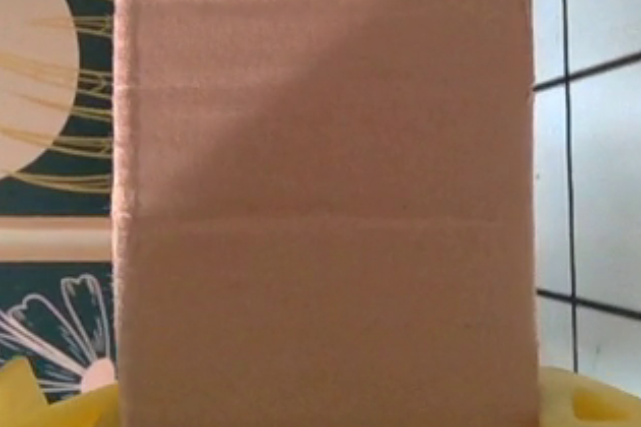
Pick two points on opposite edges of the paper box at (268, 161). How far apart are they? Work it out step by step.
Actual span ≈ 4.0 cm
Endpoints: (116, 163), (529, 158)
Apparent span = √((529 − 116)² + (163 − 158)²) = 413 px
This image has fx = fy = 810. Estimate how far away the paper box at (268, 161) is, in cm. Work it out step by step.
Depth = focal length × actual span / apparent span = 810 × 4.0 / 413 = 7.8 cm
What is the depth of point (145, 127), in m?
0.079
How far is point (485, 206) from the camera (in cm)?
7.8
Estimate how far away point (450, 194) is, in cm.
7.8
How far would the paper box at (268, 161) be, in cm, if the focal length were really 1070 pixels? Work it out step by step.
Depth = focal length × actual span / apparent span = 1070 × 4.0 / 413 = 10.4 cm
